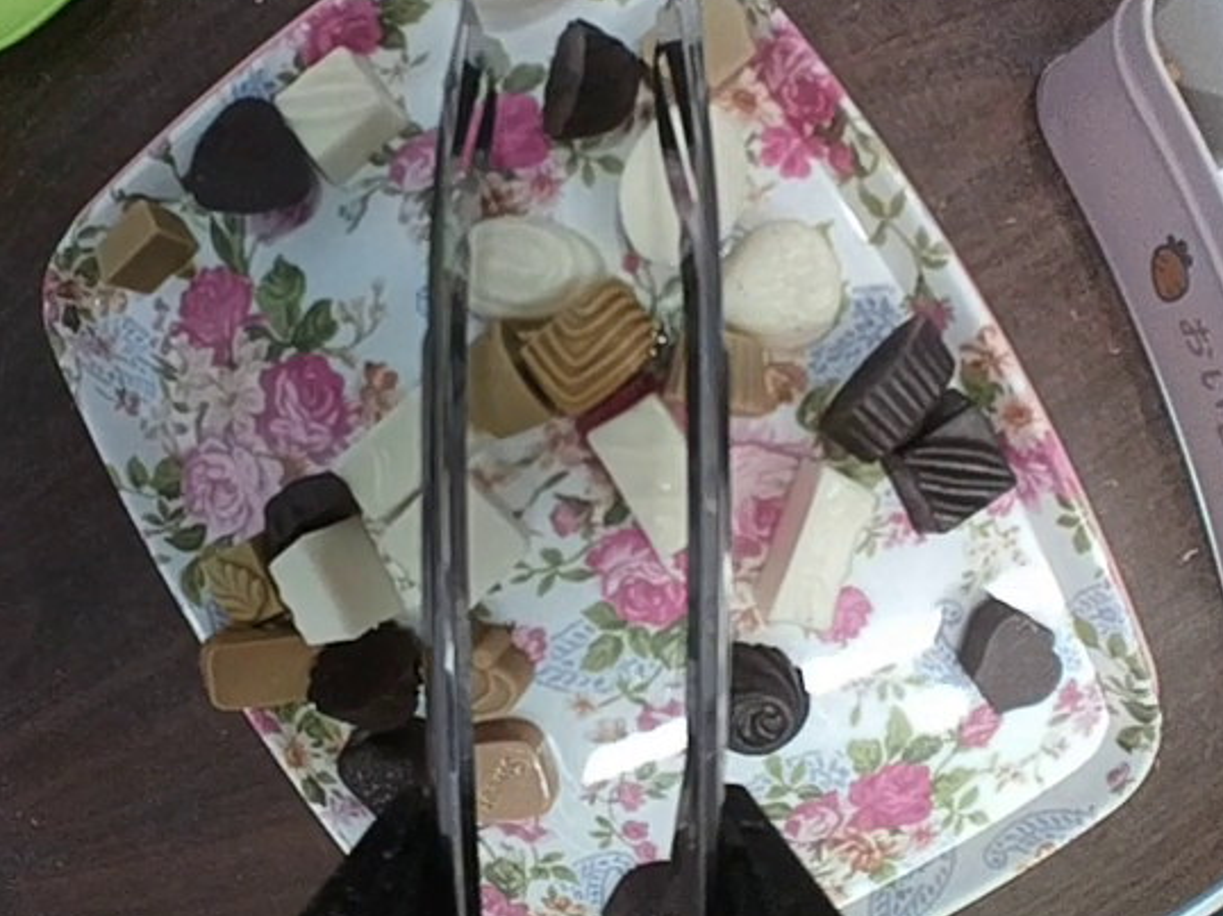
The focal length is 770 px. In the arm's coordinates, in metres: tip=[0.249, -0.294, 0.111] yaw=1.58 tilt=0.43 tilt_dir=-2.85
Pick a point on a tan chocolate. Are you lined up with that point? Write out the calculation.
Tan chocolate: at (151, 244)
Spot straight below the gripper: (619, 635)
Offset right in the image: about -0.123 m
Offset up in the image: about 0.100 m
Image right, in the arm's axes = (cos(yaw), sin(yaw)) = (cos(1.58), sin(1.58)) = (-0.009, 1.000)
Image up, in the arm's axes = (-sin(yaw), cos(yaw)) = (-1.000, -0.009)
Move = offset right * image right + offset up * image up = -0.123 * (-0.009, 1.000) + 0.100 * (-1.000, -0.009) = (-0.099, -0.124) m
New position = tip + move = (0.249, -0.294) + (-0.099, -0.124) = (0.150, -0.418) m
Distance to move = sqrt((-0.099)^2 + (-0.124)^2) = 0.159 m
Lined up (within 0.02 m)? 0.159 >= 0.02, so no
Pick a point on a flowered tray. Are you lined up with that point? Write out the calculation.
Flowered tray: at (221, 385)
Spot straight below the gripper: (619, 635)
Offset right in the image: about -0.110 m
Offset up in the image: about 0.063 m
Image right, in the arm's axes = (cos(yaw), sin(yaw)) = (cos(1.58), sin(1.58)) = (-0.009, 1.000)
Image up, in the arm's axes = (-sin(yaw), cos(yaw)) = (-1.000, -0.009)
Move = offset right * image right + offset up * image up = -0.110 * (-0.009, 1.000) + 0.063 * (-1.000, -0.009) = (-0.062, -0.111) m
New position = tip + move = (0.249, -0.294) + (-0.062, -0.111) = (0.187, -0.405) m
Distance to move = sqrt((-0.062)^2 + (-0.111)^2) = 0.127 m
Lined up (within 0.02 m)? 0.127 >= 0.02, so no
